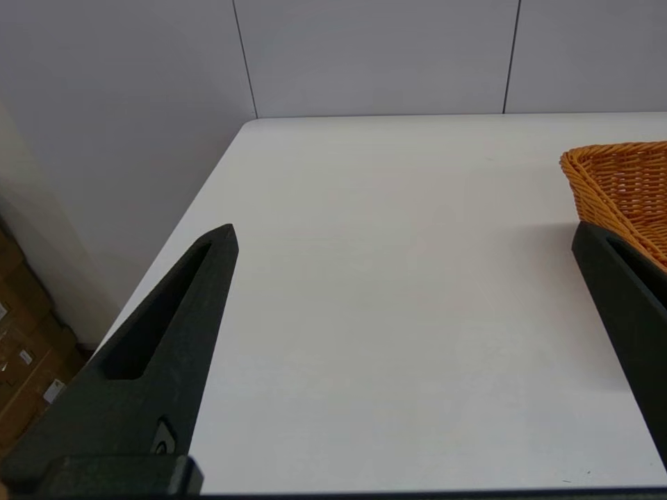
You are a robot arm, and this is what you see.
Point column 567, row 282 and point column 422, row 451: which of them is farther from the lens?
I'd go with point column 567, row 282.
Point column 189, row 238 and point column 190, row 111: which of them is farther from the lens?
I'd go with point column 190, row 111.
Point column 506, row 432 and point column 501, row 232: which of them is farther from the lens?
I'd go with point column 501, row 232.
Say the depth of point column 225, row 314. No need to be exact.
Roughly 40 cm.
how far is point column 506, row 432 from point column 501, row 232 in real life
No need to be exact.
Around 23 cm.
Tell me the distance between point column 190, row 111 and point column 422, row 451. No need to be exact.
64 cm
